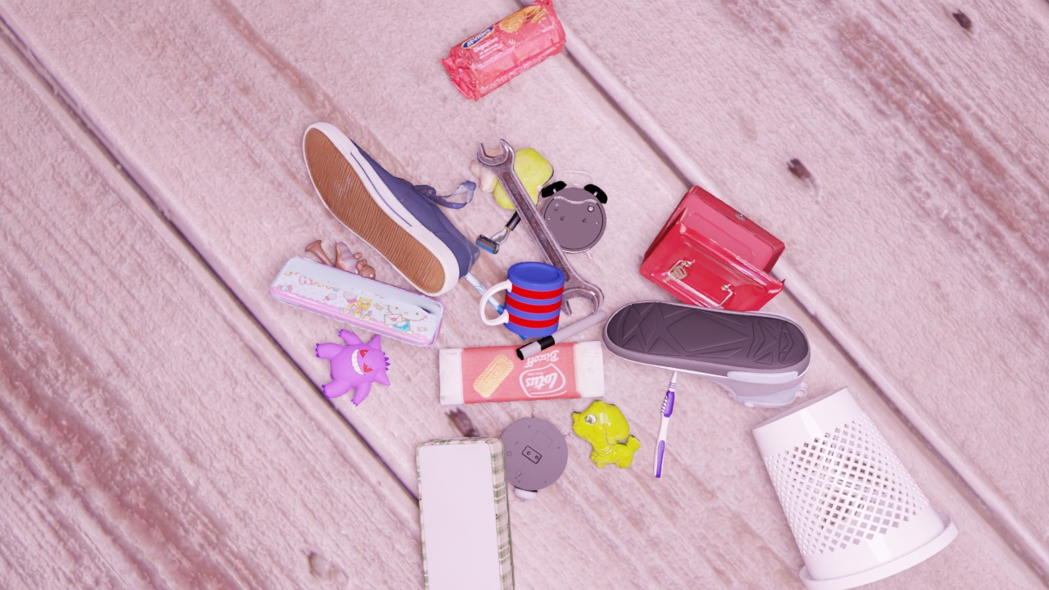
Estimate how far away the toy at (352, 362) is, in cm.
100.2
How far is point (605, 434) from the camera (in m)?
0.99
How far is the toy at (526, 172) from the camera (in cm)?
102.7
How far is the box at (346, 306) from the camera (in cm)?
97.1
